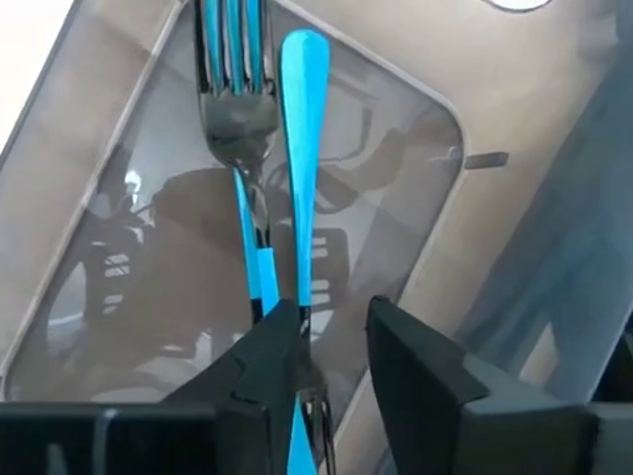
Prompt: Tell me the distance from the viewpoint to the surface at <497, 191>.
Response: It's 18.1 centimeters away.

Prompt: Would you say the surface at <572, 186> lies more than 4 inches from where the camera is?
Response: yes

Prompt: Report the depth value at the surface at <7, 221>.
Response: I'd say 13.5 centimeters.

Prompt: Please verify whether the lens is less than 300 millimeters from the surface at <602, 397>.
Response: yes

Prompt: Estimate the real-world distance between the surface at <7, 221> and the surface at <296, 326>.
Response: About 11.1 centimeters apart.

